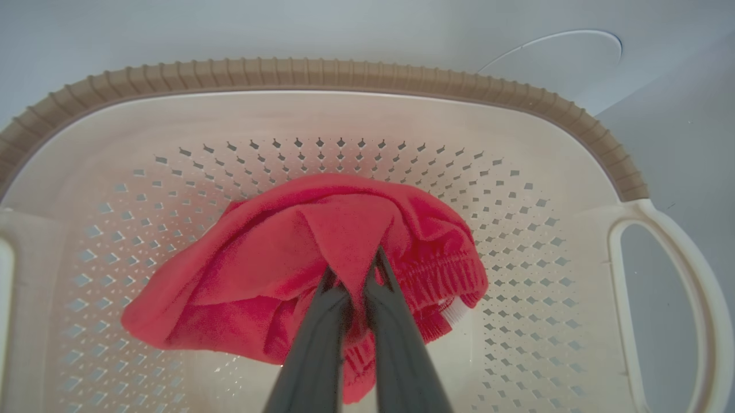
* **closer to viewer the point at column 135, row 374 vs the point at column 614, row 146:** the point at column 614, row 146
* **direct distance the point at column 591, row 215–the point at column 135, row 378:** 29 cm
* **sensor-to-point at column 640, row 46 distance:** 17 cm
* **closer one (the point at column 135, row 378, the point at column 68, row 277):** the point at column 68, row 277
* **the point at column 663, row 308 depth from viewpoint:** 32 cm
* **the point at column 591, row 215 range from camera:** 15 cm
